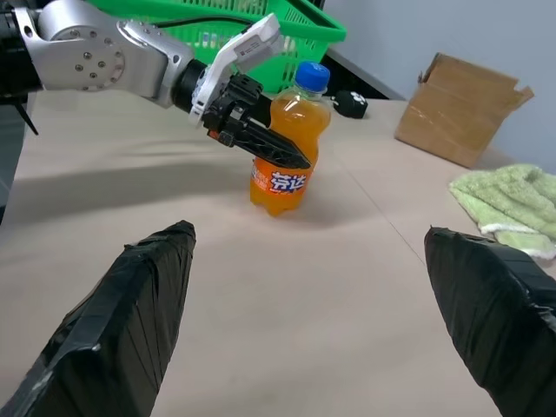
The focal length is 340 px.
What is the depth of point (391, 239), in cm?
37.9
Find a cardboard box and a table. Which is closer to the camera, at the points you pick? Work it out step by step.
Cardboard box: pixel (460, 109), depth ≈ 50.5 cm
Table: pixel (260, 287), depth ≈ 28.9 cm
Depths: 28.9 < 50.5
Answer: table
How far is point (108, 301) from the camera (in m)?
0.061
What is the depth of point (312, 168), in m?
0.347
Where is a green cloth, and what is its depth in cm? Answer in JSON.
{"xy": [507, 204], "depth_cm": 41.2}
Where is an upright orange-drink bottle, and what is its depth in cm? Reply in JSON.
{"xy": [298, 120], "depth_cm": 30.1}
